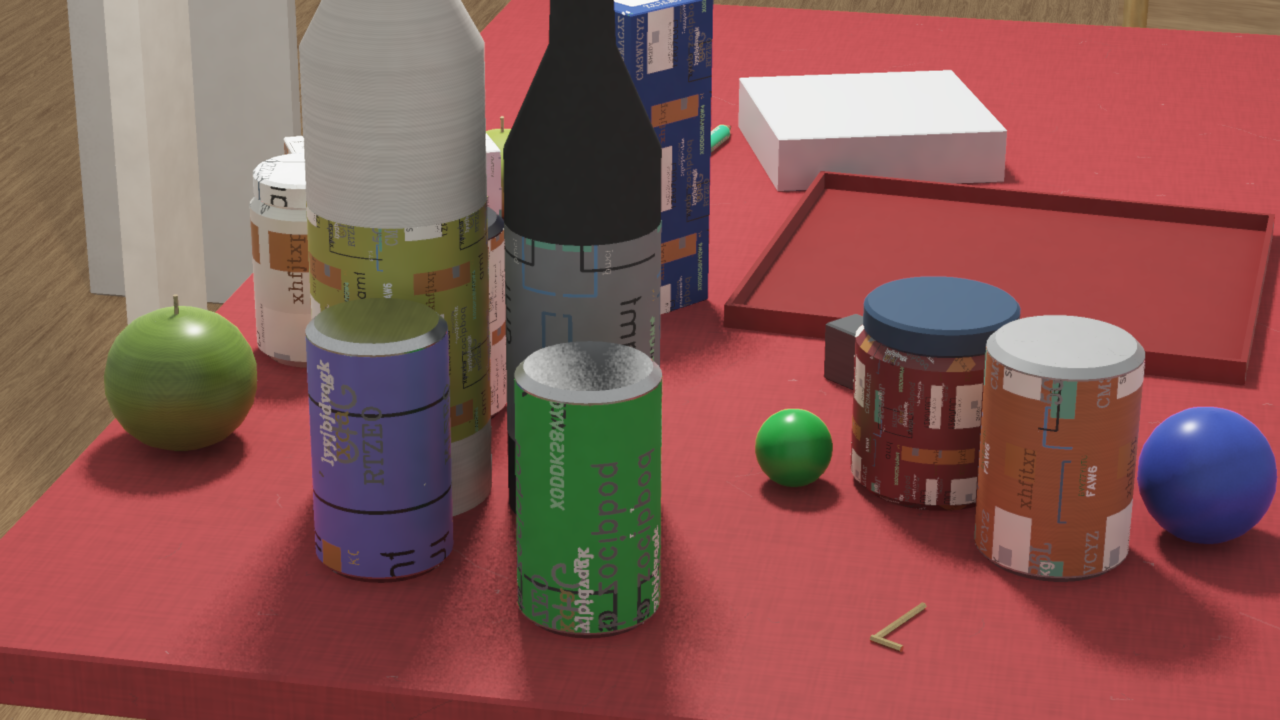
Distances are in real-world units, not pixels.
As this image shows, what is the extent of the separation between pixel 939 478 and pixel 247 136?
259.6 centimetres

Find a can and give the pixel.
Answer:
(380,438)

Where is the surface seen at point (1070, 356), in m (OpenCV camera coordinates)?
(0.199, -0.002, 1.196)

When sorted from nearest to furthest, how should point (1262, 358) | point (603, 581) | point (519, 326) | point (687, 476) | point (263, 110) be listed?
point (603, 581)
point (519, 326)
point (687, 476)
point (1262, 358)
point (263, 110)

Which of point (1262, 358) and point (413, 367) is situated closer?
point (413, 367)

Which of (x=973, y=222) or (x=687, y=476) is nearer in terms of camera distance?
(x=687, y=476)

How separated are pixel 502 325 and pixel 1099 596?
1.181 feet

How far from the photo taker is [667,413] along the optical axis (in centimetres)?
140.6

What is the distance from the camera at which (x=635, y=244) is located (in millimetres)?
1223

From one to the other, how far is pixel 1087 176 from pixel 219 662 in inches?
33.49

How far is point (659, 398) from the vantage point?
1.147 meters

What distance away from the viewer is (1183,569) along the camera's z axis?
4.060 ft

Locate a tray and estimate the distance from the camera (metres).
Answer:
(1028,253), 1.635 metres

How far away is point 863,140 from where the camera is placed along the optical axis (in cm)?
174.7

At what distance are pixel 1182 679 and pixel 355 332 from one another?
404 mm

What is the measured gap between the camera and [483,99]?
123.4 centimetres

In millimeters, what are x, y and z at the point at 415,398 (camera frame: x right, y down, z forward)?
(-103, 18, 1186)

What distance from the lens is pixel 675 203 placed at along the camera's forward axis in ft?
4.990

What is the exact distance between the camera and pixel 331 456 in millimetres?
1198
